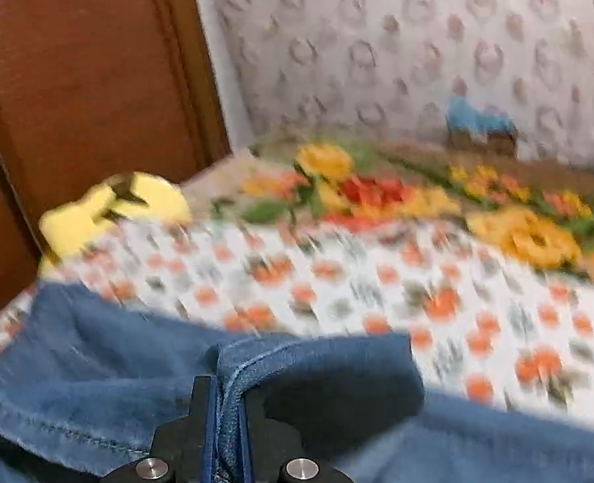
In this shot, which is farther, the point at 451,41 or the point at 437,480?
the point at 451,41

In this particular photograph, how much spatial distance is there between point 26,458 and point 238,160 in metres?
1.321

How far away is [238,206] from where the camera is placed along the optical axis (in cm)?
110.7

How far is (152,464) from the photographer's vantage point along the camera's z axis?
0.235 feet

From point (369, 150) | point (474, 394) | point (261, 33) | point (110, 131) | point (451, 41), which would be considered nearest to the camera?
point (474, 394)

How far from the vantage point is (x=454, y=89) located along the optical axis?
182.7 cm

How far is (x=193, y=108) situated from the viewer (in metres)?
1.351

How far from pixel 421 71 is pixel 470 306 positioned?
177.3 cm

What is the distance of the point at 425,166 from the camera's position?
51.77 inches

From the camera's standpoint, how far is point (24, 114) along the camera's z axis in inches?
30.53

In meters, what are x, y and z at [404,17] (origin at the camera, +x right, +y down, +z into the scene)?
(0.546, -1.065, 1.727)

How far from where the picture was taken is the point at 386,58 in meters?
1.876

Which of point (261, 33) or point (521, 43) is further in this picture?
point (261, 33)

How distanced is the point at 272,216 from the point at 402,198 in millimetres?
379

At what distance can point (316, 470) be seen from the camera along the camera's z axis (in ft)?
0.247

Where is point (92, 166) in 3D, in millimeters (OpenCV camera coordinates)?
(-529, -211, 985)

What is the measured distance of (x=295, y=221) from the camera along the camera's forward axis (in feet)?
3.485

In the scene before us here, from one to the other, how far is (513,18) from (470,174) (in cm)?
97.5

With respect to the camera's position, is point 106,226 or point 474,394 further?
point 106,226

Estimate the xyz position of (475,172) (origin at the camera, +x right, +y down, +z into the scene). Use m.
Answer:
(0.592, -0.236, 1.266)

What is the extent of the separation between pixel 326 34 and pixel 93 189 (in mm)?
1465

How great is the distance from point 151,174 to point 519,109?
5.484ft

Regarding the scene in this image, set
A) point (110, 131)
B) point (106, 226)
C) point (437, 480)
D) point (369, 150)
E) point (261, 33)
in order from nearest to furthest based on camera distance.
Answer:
point (437, 480), point (106, 226), point (110, 131), point (369, 150), point (261, 33)
